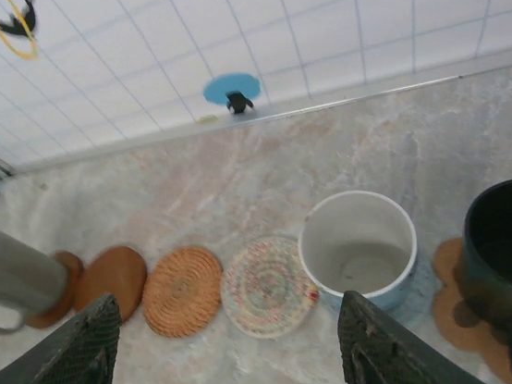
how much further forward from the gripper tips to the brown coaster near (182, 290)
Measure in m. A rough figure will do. 0.25 m
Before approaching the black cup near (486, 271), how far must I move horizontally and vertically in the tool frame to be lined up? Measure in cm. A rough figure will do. right: 16 cm and down: 7 cm
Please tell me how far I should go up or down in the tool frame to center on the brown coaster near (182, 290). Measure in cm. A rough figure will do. down: 23 cm
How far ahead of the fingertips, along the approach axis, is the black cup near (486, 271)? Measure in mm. 106 mm
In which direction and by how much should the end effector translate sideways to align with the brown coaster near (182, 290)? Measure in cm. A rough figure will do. left: 5 cm
